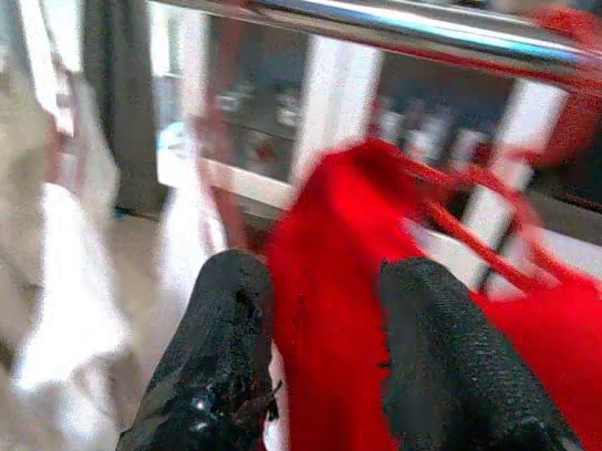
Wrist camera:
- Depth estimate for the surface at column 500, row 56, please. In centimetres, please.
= 17.2
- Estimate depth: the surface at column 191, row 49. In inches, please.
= 36.0
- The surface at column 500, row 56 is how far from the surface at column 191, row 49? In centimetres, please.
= 85.2
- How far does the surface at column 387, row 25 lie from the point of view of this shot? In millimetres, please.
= 182
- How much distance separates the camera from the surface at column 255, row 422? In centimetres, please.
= 6.6
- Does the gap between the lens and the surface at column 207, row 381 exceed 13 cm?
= No.
